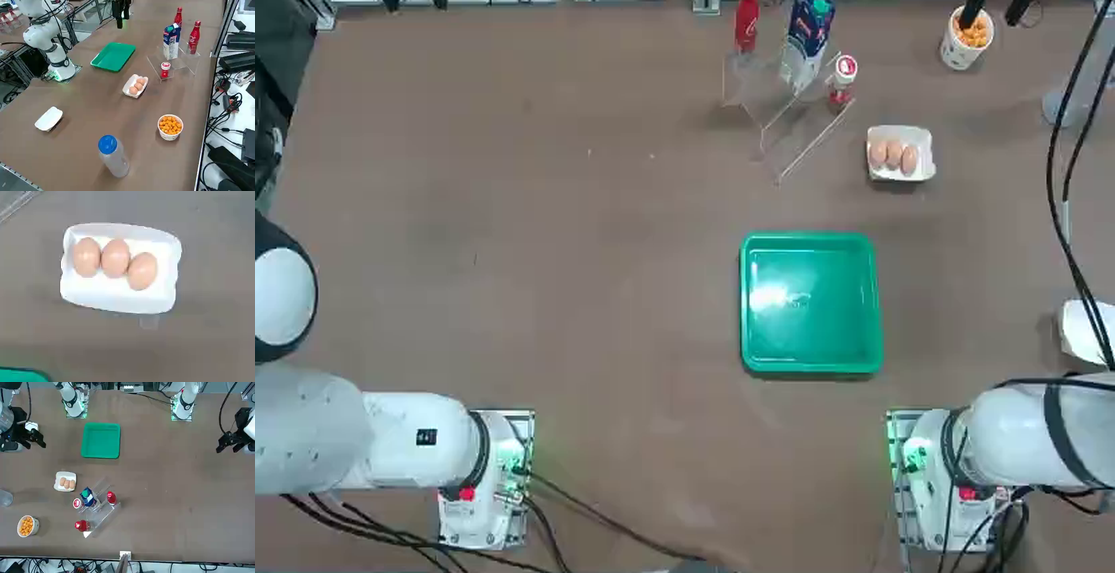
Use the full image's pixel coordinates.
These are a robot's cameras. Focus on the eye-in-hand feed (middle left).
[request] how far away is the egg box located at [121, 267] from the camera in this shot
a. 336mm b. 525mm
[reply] b.
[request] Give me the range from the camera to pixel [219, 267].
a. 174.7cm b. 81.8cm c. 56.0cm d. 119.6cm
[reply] c.
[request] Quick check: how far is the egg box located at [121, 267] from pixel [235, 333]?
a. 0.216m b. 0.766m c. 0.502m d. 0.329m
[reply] a.
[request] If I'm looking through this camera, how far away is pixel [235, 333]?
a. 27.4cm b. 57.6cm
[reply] b.
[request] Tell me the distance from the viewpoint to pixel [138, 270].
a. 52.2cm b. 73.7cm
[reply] a.
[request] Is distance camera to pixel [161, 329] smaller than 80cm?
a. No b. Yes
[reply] b.
